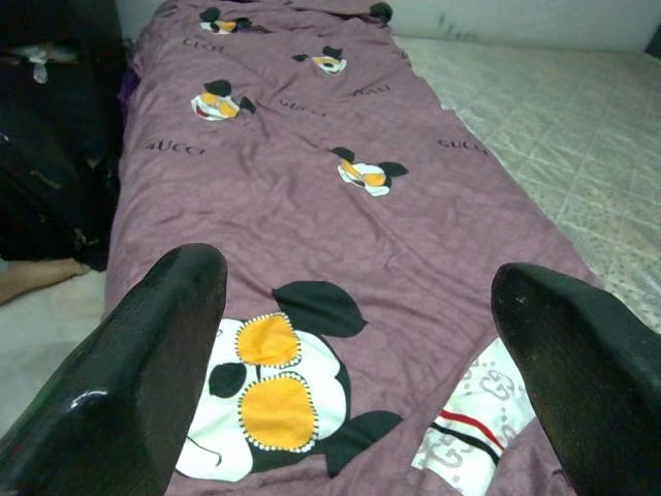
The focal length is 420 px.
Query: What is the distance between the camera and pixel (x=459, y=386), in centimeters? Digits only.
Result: 41.0
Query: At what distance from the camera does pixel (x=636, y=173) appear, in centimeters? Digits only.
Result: 88.1
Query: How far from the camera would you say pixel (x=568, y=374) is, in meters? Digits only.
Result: 0.072
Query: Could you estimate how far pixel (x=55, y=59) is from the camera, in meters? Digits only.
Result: 0.913
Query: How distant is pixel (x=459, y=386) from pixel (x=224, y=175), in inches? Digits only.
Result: 17.7
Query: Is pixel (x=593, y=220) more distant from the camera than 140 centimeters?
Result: No.
